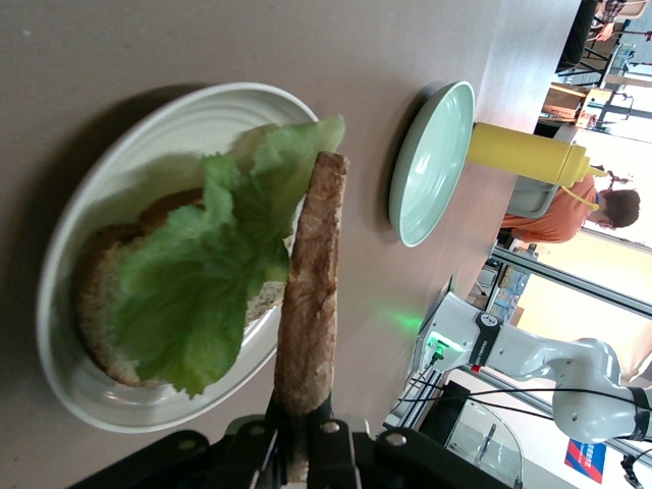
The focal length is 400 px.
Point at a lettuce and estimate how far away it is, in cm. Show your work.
Pixel: (186, 285)
Opposite edges: (139, 375), (294, 125)
Span in pixels = sqrt((294 - 139)^2 + (375 - 125)^2) = 294 px
Actual span ≈ 14.1 cm
Distance = focal length * actual span / span in pixels = 400 * 14.1 / 294 = 19.2 cm
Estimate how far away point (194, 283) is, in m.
0.18
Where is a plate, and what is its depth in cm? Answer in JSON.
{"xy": [153, 162], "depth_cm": 18.1}
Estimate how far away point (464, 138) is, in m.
0.53
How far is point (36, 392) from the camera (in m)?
0.18
